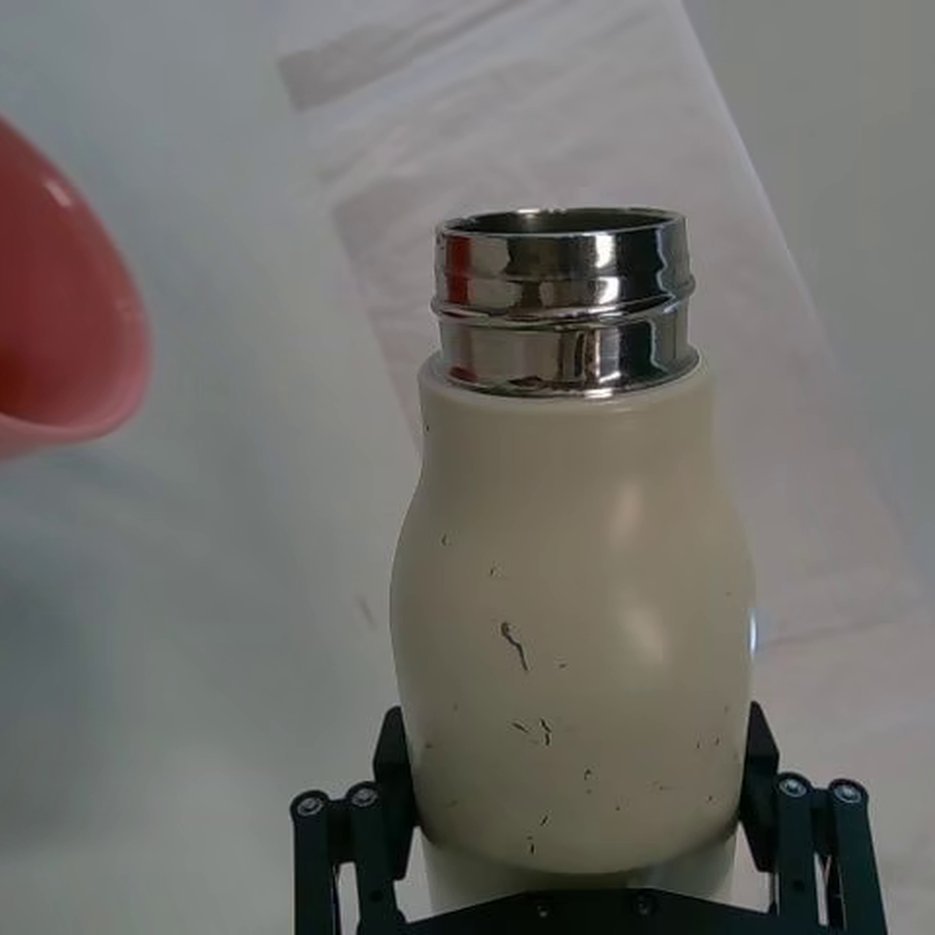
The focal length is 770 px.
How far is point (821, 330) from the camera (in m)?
0.572
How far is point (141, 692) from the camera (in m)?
0.230
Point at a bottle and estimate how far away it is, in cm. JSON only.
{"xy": [573, 583], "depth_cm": 12.1}
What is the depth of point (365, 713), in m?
0.350
